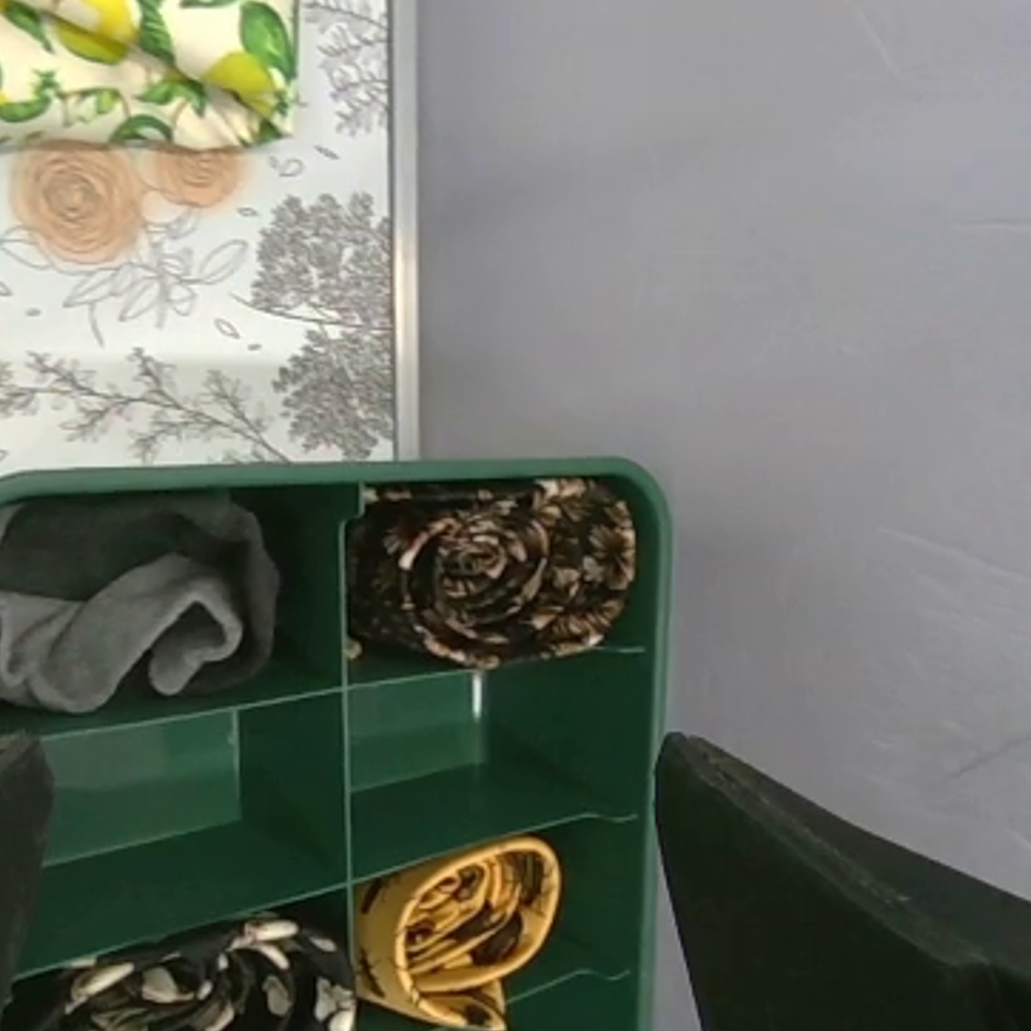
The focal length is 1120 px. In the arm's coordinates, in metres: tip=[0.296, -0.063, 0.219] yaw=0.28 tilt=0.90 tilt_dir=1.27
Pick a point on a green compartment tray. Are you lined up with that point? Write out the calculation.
Green compartment tray: at (306, 781)
Where the gripper would land, going straight down: (20, 620)
Gap right in the image ~ 0.092 m
Gap up in the image ~ -0.061 m
Image right, in the arm's axes = (cos(yaw), sin(yaw)) = (cos(0.28), sin(0.28)) = (0.961, 0.276)
Image up, in the arm's axes = (-sin(yaw), cos(yaw)) = (-0.276, 0.961)
Move = gap right * image right + gap up * image up = 0.092 * (0.961, 0.276) + (-0.061) * (-0.276, 0.961) = (0.105, -0.033) m
Goal = tip + move = (0.296, -0.063) + (0.105, -0.033) = (0.401, -0.096) m
Distance to move = sqrt(0.105**2 + (-0.033)**2) = 0.110 m
Lined up (within 0.02 m)? 0.110 >= 0.02, so no
